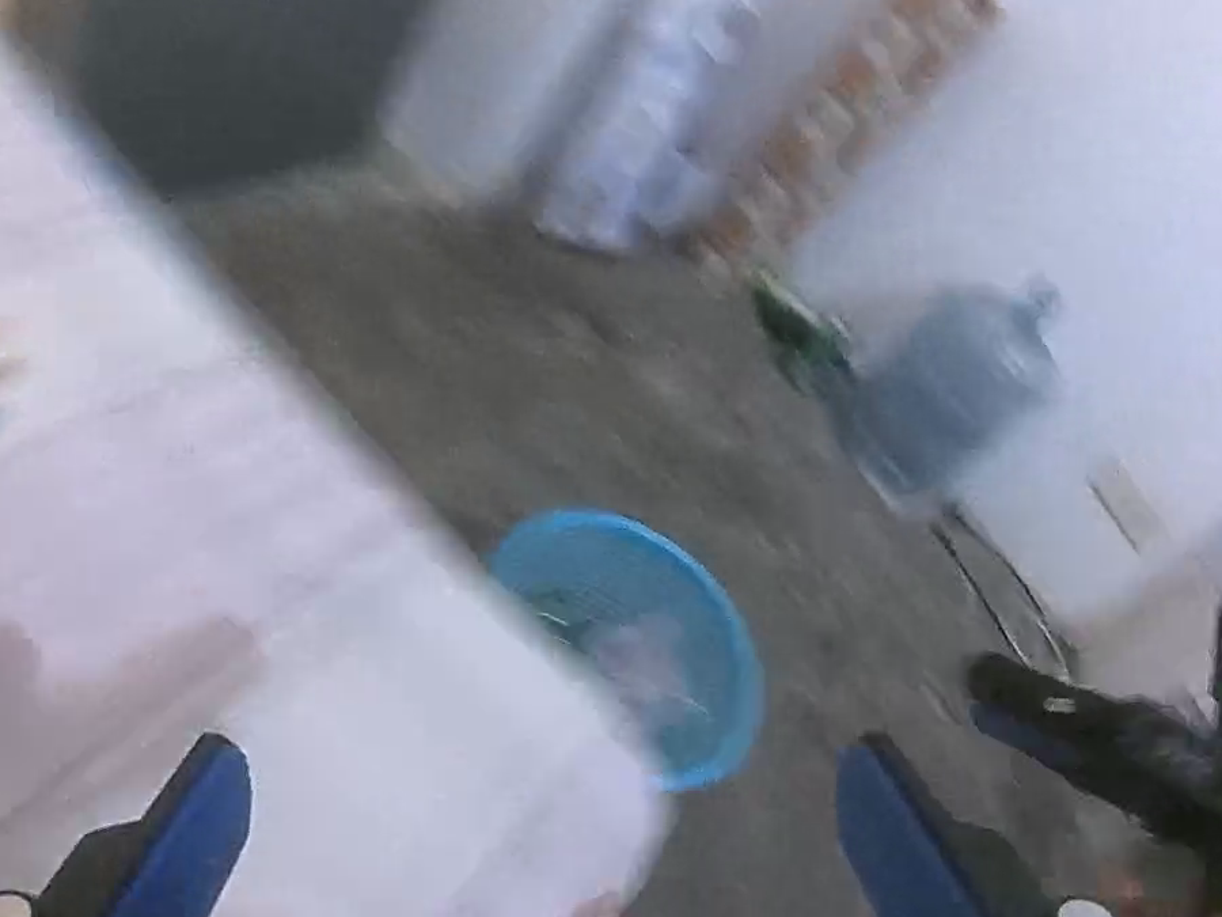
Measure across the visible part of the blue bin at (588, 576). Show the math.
True size ≈ 24.6 cm
Edges: (551, 513), (747, 751)
Size in the image = √((747 - 551)² + (751 - 513)²) = 308 px
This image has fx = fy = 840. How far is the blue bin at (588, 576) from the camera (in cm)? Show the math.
Depth = focal length · true size / size in the image = 840 · 24.6 / 308 = 67.1 cm
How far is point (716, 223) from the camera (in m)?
1.405
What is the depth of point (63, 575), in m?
0.222
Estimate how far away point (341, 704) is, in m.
0.241
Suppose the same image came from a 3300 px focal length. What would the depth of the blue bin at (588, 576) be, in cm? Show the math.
Depth = focal length · true size / size in the image = 3300 · 24.6 / 308 = 263.6 cm
